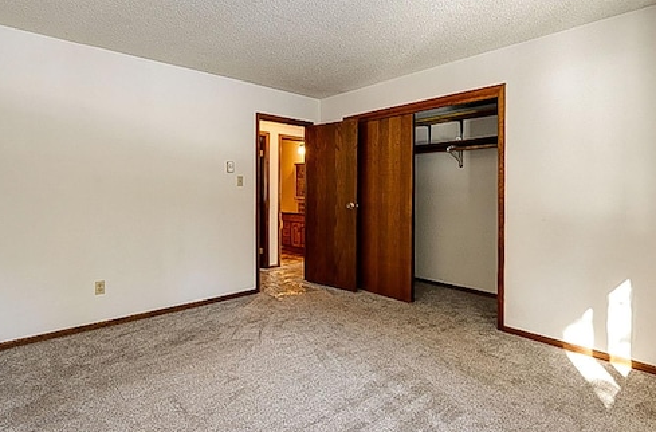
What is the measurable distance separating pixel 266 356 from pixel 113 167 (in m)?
2.05

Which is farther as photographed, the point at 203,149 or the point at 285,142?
the point at 285,142

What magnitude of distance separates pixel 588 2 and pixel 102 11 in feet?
10.2

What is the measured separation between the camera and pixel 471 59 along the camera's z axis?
339cm

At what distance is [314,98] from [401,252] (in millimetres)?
2286

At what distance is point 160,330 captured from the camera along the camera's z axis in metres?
3.23

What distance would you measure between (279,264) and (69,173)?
135 inches

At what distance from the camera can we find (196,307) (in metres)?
3.86

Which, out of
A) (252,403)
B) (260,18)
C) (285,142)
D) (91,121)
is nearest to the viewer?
(252,403)

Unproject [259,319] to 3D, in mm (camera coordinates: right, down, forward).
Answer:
(-608, 915, 3502)

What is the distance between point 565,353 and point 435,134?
9.45 feet

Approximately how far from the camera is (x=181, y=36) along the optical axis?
292 centimetres

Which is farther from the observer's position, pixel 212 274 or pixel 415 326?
pixel 212 274

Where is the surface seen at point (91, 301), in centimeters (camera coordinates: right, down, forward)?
(-195, 70, 324)

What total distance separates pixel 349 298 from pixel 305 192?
1507 mm

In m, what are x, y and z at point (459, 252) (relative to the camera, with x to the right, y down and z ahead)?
(1.58, 0.43, 4.70)

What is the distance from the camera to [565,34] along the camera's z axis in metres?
2.81

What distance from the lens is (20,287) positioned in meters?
2.88

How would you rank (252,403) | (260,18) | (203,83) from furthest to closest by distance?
1. (203,83)
2. (260,18)
3. (252,403)

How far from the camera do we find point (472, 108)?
4270mm

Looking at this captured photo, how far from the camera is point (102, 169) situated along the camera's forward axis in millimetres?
3230

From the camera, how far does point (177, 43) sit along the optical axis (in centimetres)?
306
